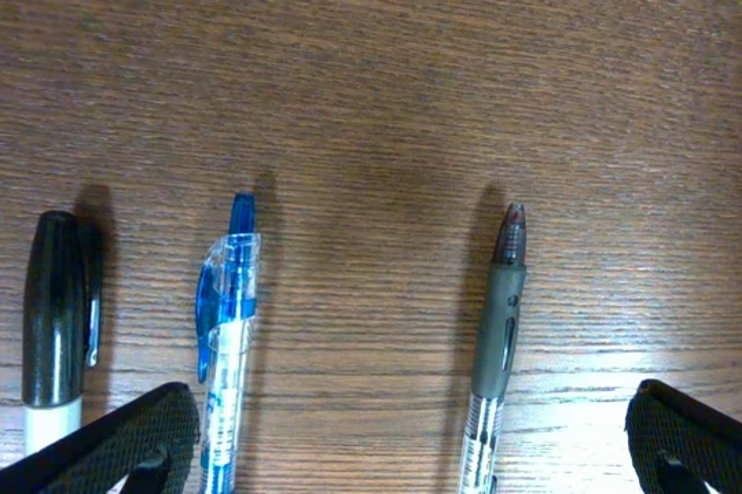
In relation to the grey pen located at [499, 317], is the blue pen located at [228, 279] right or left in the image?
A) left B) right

A) left

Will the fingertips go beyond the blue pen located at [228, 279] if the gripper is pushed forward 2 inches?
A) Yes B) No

A) Yes

